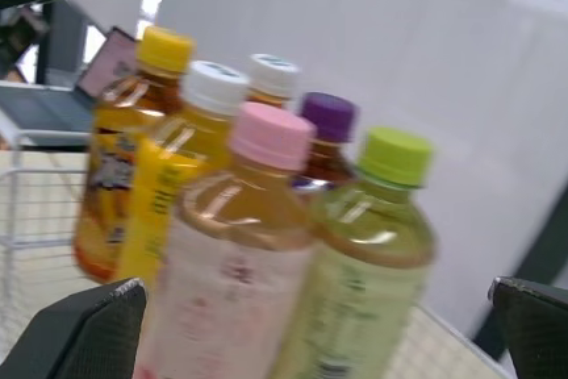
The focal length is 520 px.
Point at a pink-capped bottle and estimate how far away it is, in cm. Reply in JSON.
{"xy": [238, 249], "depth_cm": 20.3}
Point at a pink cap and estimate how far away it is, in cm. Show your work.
Location: (271, 137)
Endpoints: (236, 124), (309, 149)
Span in pixels = √((309 − 236)² + (149 − 124)²) = 77 px
Physical span ≈ 3.2 cm
Distance from the camera = focal length × physical span / span in pixels = 520 × 3.2 / 77 = 21.6 cm
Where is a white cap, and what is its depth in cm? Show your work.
Location: (212, 86)
Endpoints: (184, 78), (244, 98)
Span in pixels = √((244 − 184)² + (98 − 78)²) = 63 px
Physical span ≈ 3.2 cm
Distance from the camera = focal length × physical span / span in pixels = 520 × 3.2 / 63 = 26.4 cm
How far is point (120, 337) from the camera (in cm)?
8.7
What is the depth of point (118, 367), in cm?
8.6
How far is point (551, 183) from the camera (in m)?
0.719
